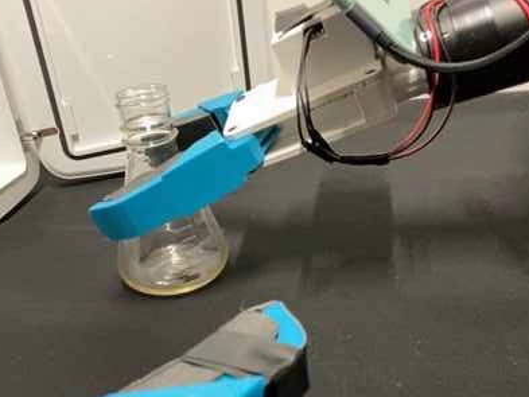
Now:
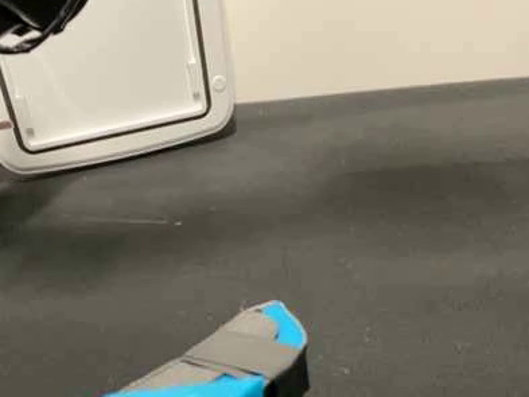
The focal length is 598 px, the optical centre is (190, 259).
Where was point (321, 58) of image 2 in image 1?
hidden
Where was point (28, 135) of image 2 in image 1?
[73, 141]
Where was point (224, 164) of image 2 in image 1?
[265, 171]
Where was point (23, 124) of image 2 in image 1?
[68, 130]
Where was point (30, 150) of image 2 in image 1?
[74, 155]
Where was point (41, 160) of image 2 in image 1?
[85, 166]
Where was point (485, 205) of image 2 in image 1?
out of view
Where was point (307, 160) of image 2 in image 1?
[350, 168]
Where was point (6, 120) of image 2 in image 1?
[52, 126]
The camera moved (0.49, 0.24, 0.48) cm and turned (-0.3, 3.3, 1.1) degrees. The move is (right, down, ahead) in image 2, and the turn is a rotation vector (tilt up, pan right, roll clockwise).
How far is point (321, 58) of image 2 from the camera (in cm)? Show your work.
In image 1: hidden, so can't triangulate
Estimated depth ≈ 74.4 cm
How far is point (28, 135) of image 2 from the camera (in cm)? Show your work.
In image 1: (73, 141)
Lens distortion: small
Corrected for the turn = (73, 141) rotated by (0.3, -3.3, -1.1) degrees = (34, 139)
Disparity in x = 34 - 28 = 6 px, too small to triangulate
Estimated depth ≈ 63.7 cm
